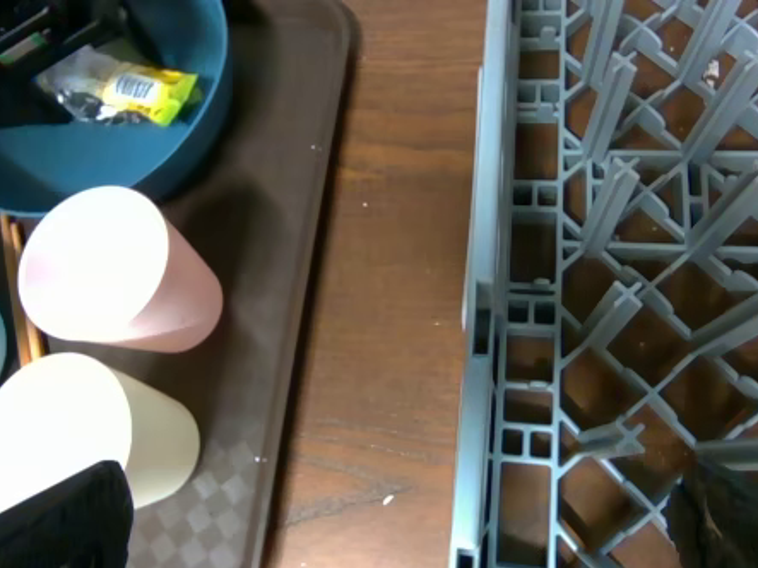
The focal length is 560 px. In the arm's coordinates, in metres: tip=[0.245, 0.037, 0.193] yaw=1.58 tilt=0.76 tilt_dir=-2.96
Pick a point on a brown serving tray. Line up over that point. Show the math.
Brown serving tray: at (247, 211)
Where the gripper would land: (458, 496)
Error right in the image: about -0.126 m
Error up in the image: about 0.169 m
Image right, in the arm's axes = (cos(yaw), sin(yaw)) = (cos(1.58), sin(1.58)) = (-0.009, 1.000)
Image up, in the arm's axes = (-sin(yaw), cos(yaw)) = (-1.000, -0.009)
Move = error right * image right + error up * image up = -0.126 * (-0.009, 1.000) + 0.169 * (-1.000, -0.009) = (-0.168, -0.128) m
Target = tip + move = (0.245, 0.037) + (-0.168, -0.128) = (0.077, -0.091) m
Length of the move = sqrt((-0.168)^2 + (-0.128)^2) = 0.211 m
Lined up to begin with (within 0.02 m)? 0.211 >= 0.02, so no
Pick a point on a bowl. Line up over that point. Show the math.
Bowl: at (17, 168)
Where the gripper would land: (458, 496)
Error right in the image: about -0.288 m
Error up in the image: about 0.208 m
Image right, in the arm's axes = (cos(yaw), sin(yaw)) = (cos(1.58), sin(1.58)) = (-0.009, 1.000)
Image up, in the arm's axes = (-sin(yaw), cos(yaw)) = (-1.000, -0.009)
Move = error right * image right + error up * image up = -0.288 * (-0.009, 1.000) + 0.208 * (-1.000, -0.009) = (-0.205, -0.290) m
Target = tip + move = (0.245, 0.037) + (-0.205, -0.290) = (0.040, -0.253) m
Length of the move = sqrt((-0.205)^2 + (-0.290)^2) = 0.355 m
Lined up to begin with (within 0.02 m)? 0.355 >= 0.02, so no
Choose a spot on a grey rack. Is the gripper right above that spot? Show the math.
Grey rack: at (707, 300)
Where the gripper would land: (458, 496)
Error right in the image: about 0.133 m
Error up in the image: about 0.097 m
Image right, in the arm's axes = (cos(yaw), sin(yaw)) = (cos(1.58), sin(1.58)) = (-0.009, 1.000)
Image up, in the arm's axes = (-sin(yaw), cos(yaw)) = (-1.000, -0.009)
Move = error right * image right + error up * image up = 0.133 * (-0.009, 1.000) + 0.097 * (-1.000, -0.009) = (-0.098, 0.132) m
Target = tip + move = (0.245, 0.037) + (-0.098, 0.132) = (0.147, 0.169) m
Length of the move = sqrt((-0.098)^2 + 0.132^2) = 0.164 m
Lined up (within 0.02 m)? 0.164 >= 0.02, so no
